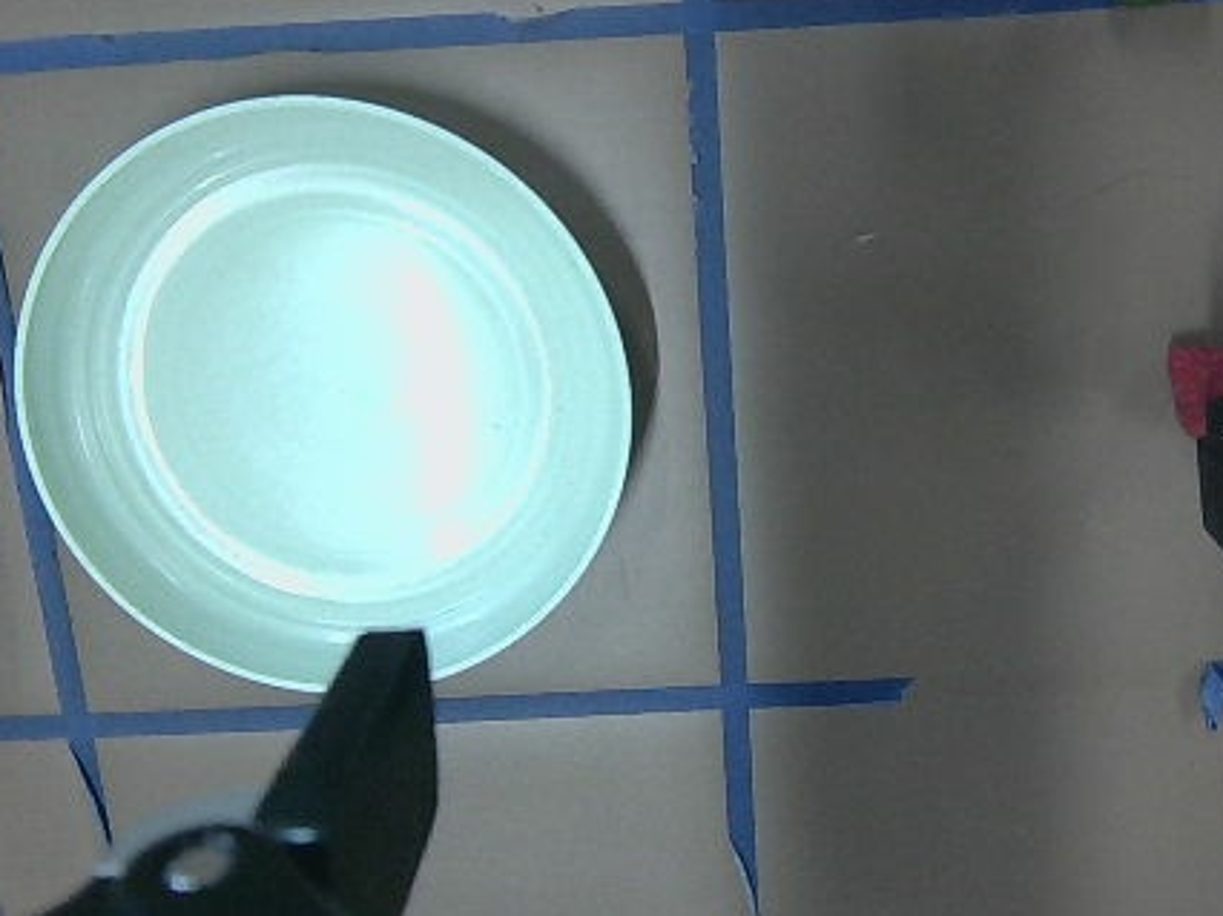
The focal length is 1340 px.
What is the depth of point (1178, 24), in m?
0.421
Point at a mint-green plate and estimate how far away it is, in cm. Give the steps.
Location: (325, 368)
Endpoints: (18, 423), (623, 356)
Size in the image = √((623 − 18)² + (423 − 356)²) = 609 px
Actual size ≈ 19.6 cm
Distance from the camera = focal length × actual size ÷ size in the image = 1340 × 19.6 ÷ 609 = 43.1 cm
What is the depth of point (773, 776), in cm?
48.9
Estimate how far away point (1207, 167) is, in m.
0.433
